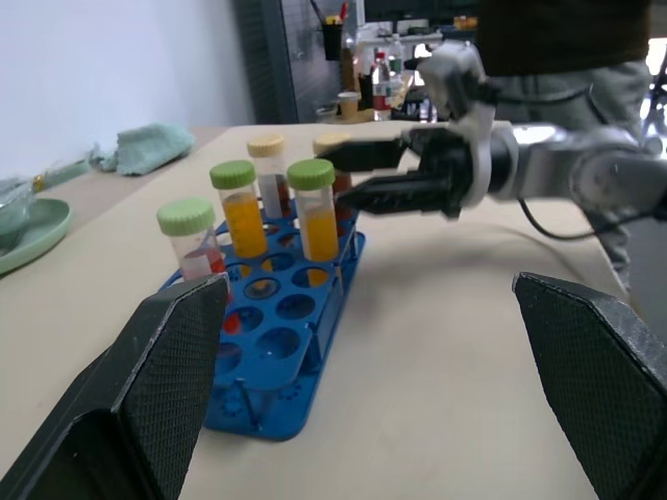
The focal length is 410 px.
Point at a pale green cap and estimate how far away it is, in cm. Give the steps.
Pixel: (183, 218)
Edges: (158, 223), (214, 211)
Size in pixels = √((214 - 158)² + (223 - 211)²) = 57 px
True size ≈ 3.4 cm
Depth = focal length · true size / size in pixels = 410 · 3.4 / 57 = 24.5 cm
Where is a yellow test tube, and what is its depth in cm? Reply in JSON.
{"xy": [311, 177], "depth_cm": 28.4}
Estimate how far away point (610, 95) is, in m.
0.893
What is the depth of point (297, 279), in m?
0.313
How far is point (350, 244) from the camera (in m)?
0.389
